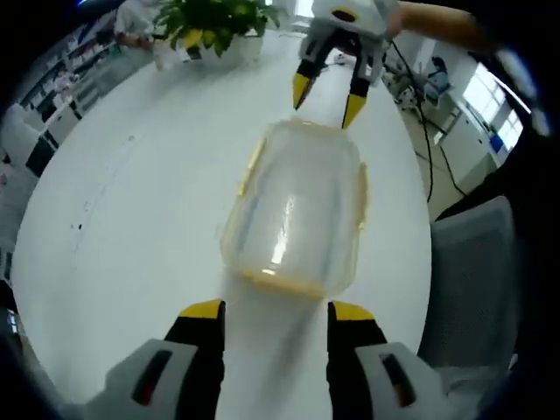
Order the surface at (404, 192) and the surface at (140, 280) by distance to the camera: which is closest?
(A) the surface at (140, 280)
(B) the surface at (404, 192)

(A)

camera distance: the surface at (215, 181) less than the surface at (420, 131)?
(A) Yes
(B) No

(A)

How far away does the surface at (205, 82) sit from the point where this was shot?
(A) 0.233 m
(B) 0.373 m
(C) 0.145 m
(D) 0.091 m

(B)

Find which of the surface at (358, 132) and the surface at (261, 196) lies farther from the camera.
(A) the surface at (358, 132)
(B) the surface at (261, 196)

(A)

Estimate how far the surface at (140, 280) lies from the surface at (215, 181) in the physical scene.
(A) 0.318 m
(B) 0.166 m

(B)

Between the surface at (358, 132) and the surface at (420, 131), how far is it?
(A) 2.867 m
(B) 1.180 m
(C) 1.839 m

(A)

How long would a straight line from the surface at (205, 82) to the surface at (261, 196) be?
(A) 0.718 m
(B) 0.226 m
(C) 0.403 m
(D) 0.127 m

(C)

